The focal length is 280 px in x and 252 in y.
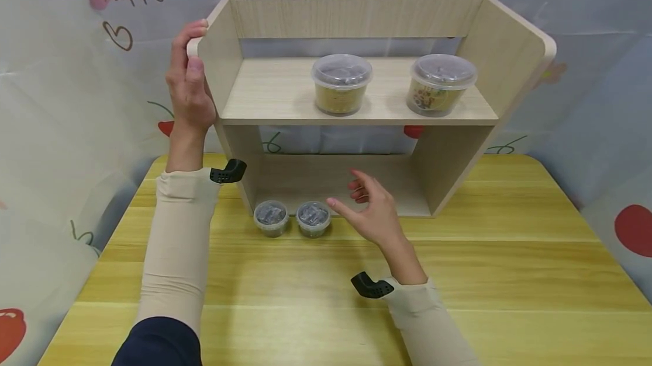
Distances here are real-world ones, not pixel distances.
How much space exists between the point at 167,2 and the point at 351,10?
0.375 m

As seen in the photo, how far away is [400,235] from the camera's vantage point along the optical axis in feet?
1.377

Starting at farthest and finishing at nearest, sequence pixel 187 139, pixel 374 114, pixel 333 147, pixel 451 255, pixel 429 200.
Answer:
pixel 333 147 > pixel 429 200 > pixel 451 255 > pixel 374 114 > pixel 187 139

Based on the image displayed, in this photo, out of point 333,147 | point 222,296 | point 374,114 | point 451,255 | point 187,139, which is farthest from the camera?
point 333,147

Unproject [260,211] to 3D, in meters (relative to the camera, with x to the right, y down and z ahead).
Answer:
(-0.130, 0.063, 0.547)

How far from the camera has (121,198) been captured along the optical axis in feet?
2.062

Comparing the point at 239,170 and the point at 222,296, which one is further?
the point at 222,296

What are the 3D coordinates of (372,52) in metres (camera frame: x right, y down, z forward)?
(0.085, -0.264, 0.504)

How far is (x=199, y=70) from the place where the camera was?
0.983ft

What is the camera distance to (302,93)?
1.390ft

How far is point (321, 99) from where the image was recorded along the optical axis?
1.227ft

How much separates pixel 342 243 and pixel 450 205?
0.264 m

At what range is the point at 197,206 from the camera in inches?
13.76

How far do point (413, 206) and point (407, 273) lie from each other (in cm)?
25.8

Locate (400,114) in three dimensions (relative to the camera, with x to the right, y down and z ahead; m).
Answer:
(0.105, -0.107, 0.398)

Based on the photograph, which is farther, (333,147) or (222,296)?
(333,147)

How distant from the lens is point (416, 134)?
0.690 metres

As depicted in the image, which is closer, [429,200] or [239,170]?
[239,170]

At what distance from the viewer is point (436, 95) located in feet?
1.172

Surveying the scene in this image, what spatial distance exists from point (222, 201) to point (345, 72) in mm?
428

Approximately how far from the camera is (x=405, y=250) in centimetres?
40.8

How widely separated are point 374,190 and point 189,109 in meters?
0.280

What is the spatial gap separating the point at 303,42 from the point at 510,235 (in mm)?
579
